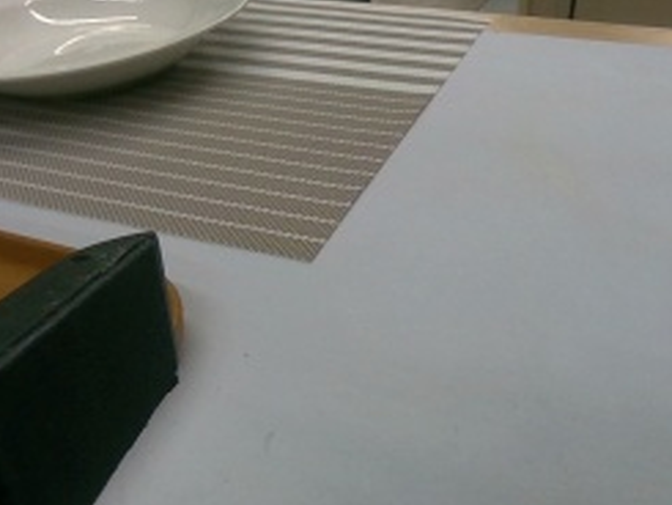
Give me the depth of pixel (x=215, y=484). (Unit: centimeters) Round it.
16 cm.
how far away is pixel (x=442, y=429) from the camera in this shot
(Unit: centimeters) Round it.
16 cm.
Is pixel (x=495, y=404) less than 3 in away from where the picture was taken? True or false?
False.
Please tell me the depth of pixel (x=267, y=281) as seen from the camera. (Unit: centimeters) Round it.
22 cm.
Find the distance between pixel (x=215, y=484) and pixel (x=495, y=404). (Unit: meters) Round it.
0.08 m.
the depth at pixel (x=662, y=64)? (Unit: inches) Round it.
13 in.
